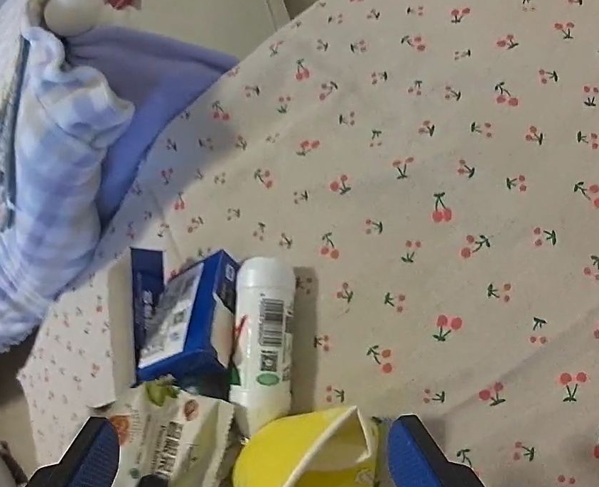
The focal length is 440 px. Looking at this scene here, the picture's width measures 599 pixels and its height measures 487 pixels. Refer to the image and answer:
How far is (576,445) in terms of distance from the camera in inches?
6.64

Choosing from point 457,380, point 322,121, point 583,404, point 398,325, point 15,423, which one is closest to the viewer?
point 583,404

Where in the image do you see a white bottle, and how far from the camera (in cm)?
(266, 334), 25.3 cm

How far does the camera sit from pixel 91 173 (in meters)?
0.35

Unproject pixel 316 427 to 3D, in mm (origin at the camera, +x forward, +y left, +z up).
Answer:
(191, -9, -85)

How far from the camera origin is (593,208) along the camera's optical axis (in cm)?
19.6

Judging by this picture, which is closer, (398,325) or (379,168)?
(398,325)

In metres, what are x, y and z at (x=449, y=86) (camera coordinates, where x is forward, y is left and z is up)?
(0.261, -0.098, 0.104)

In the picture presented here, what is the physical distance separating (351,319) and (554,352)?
0.12m

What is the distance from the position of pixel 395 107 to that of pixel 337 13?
0.371ft

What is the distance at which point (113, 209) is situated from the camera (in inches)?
16.84

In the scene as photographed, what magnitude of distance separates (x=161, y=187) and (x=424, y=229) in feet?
0.82

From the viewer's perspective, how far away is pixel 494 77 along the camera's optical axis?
0.24 meters

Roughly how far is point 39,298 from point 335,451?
0.49 m

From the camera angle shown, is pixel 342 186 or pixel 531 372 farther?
pixel 342 186

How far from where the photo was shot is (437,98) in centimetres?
26.4

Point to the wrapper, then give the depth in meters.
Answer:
(180,440), 0.236 meters

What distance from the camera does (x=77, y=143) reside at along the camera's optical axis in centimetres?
31.4

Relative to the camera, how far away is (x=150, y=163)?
0.39m
